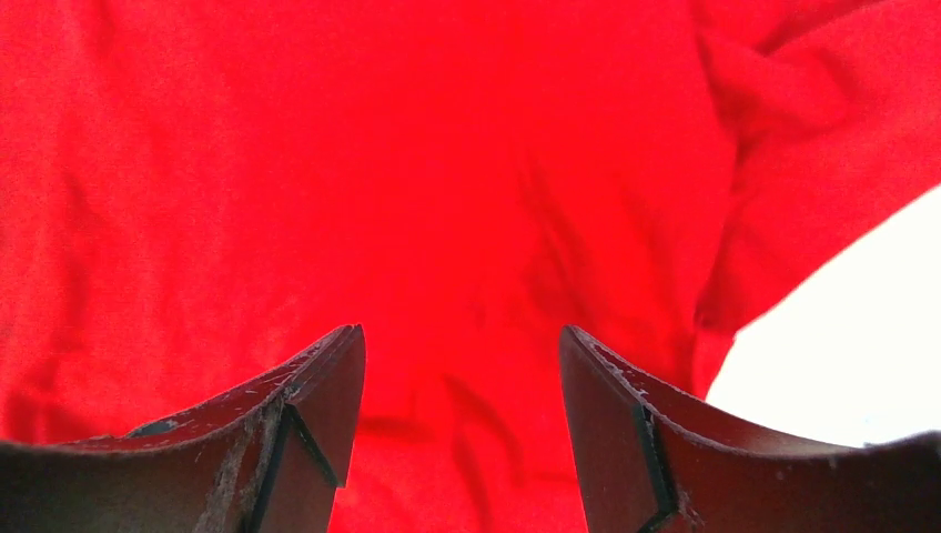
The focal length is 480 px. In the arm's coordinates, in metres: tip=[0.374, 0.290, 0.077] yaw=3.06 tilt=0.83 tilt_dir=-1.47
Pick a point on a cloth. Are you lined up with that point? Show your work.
Cloth: pixel (465, 174)
Spot straight below the gripper: (484, 312)
Gap right in the image ~ -0.008 m
Gap up in the image ~ 0.057 m
Image right, in the arm's axes = (cos(yaw), sin(yaw)) = (cos(3.06), sin(3.06)) = (-0.997, 0.082)
Image up, in the arm's axes = (-sin(yaw), cos(yaw)) = (-0.082, -0.997)
Move = gap right * image right + gap up * image up = -0.008 * (-0.997, 0.082) + 0.057 * (-0.082, -0.997) = (0.003, -0.057) m
New position = tip + move = (0.374, 0.290) + (0.003, -0.057) = (0.377, 0.233) m
Distance to move = sqrt(0.003**2 + (-0.057)**2) = 0.057 m
Lined up (within 0.02 m)? 0.057 >= 0.02, so no
